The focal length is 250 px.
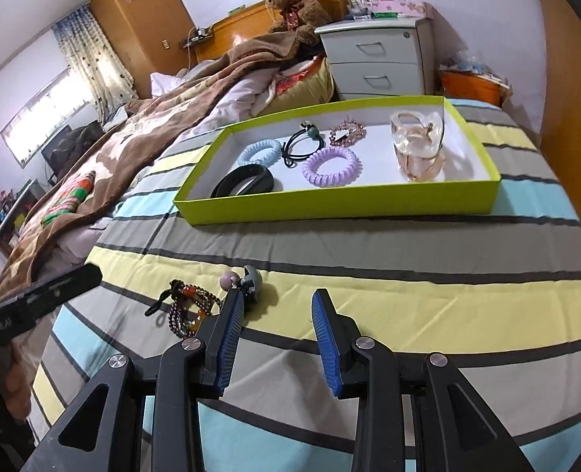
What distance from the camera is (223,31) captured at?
134.5cm

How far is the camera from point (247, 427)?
108 mm

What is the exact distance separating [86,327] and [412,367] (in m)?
0.29

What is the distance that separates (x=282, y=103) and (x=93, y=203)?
704 millimetres

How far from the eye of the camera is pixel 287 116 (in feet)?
0.91

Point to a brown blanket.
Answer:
[148, 125]

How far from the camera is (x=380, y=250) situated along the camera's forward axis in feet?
0.52

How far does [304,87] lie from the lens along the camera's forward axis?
83.0 centimetres

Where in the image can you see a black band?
(243,181)

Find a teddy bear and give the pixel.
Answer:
(298, 5)

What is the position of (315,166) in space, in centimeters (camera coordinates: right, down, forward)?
(2.4, -6.5, 22.8)

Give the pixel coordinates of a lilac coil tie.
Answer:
(330, 167)

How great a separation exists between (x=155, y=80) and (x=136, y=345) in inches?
83.74

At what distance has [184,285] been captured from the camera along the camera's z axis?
0.18 metres

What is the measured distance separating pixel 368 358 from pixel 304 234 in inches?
4.85

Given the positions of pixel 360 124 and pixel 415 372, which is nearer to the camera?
pixel 415 372

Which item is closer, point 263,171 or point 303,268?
point 303,268

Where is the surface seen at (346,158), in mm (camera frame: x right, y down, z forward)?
(54, -74, 226)

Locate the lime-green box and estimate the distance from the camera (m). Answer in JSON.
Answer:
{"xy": [338, 205], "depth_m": 0.174}

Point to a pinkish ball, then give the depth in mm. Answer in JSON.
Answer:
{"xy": [228, 280], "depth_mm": 162}

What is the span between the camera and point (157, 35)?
4.374ft

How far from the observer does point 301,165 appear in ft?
0.79

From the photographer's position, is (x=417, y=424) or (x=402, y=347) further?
(x=402, y=347)
